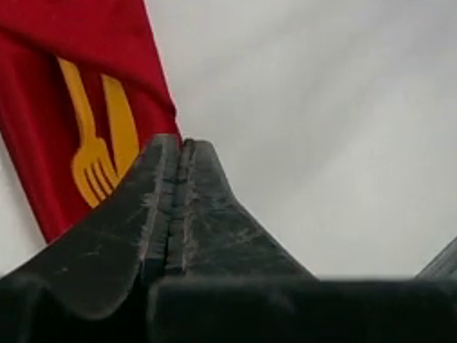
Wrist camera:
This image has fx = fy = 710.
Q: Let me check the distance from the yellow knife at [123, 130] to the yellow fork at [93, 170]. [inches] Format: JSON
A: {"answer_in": 0.9}
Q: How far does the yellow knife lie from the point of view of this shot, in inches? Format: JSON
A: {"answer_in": 13.3}
